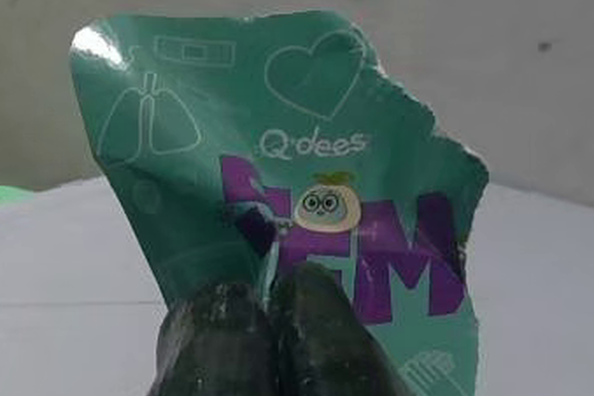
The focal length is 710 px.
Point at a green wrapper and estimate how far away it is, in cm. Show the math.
Location: (311, 226)
Edges: (70, 61), (465, 270)
Apparent span = √((465 − 70)² + (270 − 61)²) = 447 px
Actual span ≈ 7.8 cm
Depth = focal length × actual span ÷ apparent span = 710 × 7.8 ÷ 447 = 12.4 cm
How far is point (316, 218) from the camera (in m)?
0.123
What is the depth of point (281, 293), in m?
0.100
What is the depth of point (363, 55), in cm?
13.1
